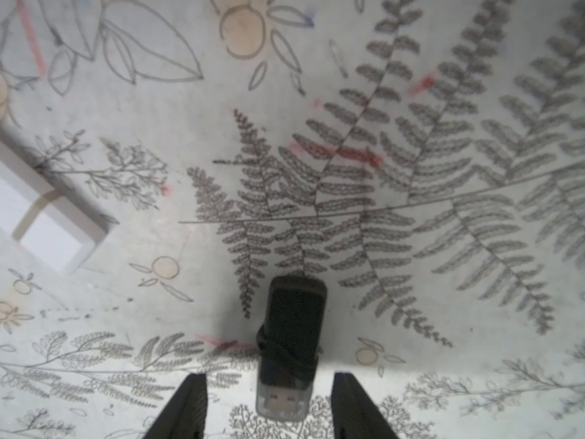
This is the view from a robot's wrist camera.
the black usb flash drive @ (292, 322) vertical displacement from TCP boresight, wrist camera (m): up by 0.02
